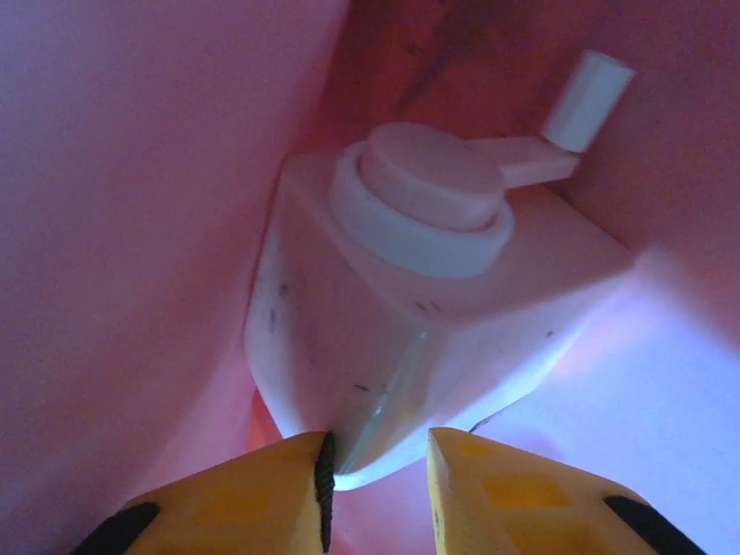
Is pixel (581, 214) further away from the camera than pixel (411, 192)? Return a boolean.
True

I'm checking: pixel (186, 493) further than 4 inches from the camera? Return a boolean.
False

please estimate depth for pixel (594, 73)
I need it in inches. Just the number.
3.5

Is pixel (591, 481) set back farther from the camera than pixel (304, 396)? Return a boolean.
False

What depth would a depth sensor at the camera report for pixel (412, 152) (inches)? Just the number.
3.0

